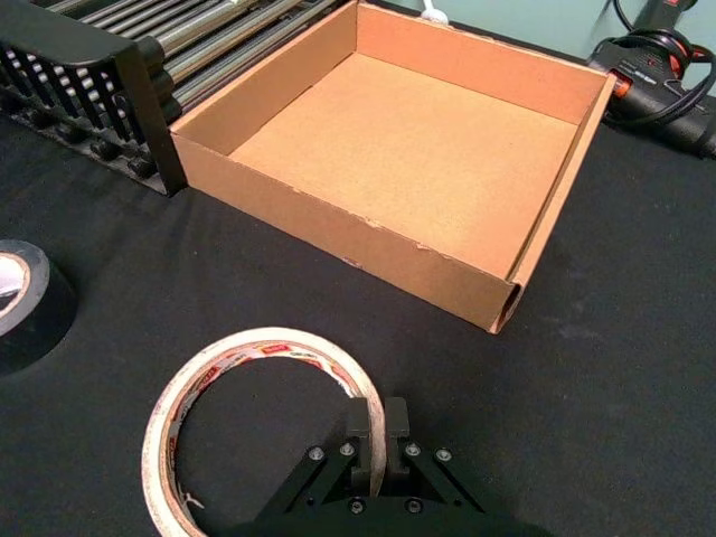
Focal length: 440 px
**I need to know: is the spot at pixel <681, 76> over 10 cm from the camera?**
yes

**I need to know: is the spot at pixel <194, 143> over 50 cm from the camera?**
no

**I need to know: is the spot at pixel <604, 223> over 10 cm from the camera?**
yes

